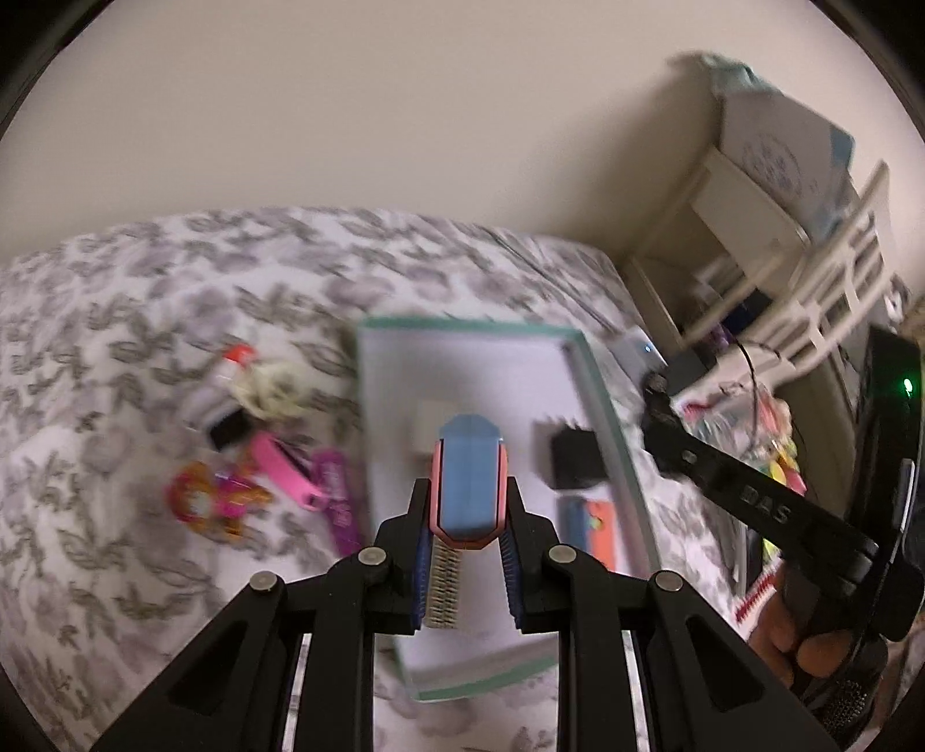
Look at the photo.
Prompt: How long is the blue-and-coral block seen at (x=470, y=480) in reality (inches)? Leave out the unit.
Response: 1.6

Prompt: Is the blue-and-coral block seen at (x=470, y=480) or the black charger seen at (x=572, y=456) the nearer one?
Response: blue-and-coral block

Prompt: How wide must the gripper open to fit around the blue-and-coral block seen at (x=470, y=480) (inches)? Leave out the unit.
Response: 0.8

